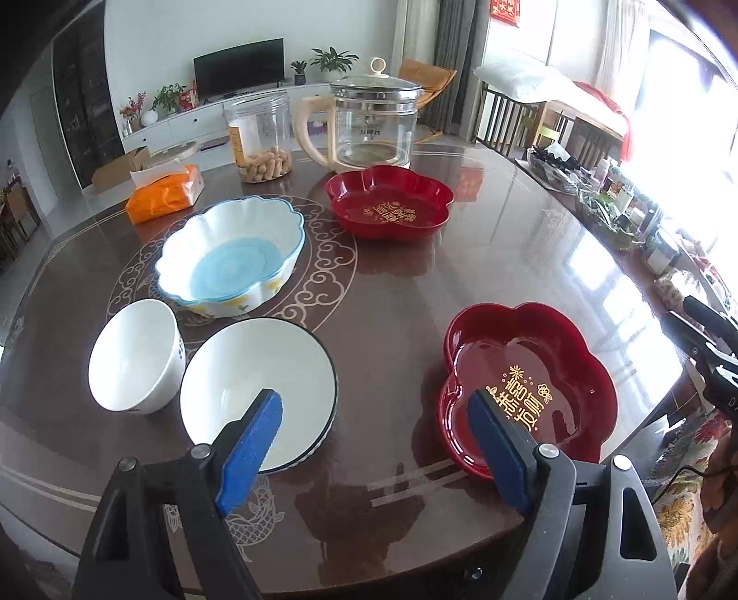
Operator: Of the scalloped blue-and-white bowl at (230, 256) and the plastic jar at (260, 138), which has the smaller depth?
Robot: The scalloped blue-and-white bowl
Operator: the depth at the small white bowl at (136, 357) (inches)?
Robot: Around 8.1 in
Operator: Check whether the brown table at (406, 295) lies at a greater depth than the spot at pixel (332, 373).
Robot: Yes
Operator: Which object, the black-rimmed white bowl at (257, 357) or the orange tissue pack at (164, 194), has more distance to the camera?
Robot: The orange tissue pack
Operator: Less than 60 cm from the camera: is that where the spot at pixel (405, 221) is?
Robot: Yes
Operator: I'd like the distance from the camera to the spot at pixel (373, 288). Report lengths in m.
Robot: Around 0.302 m
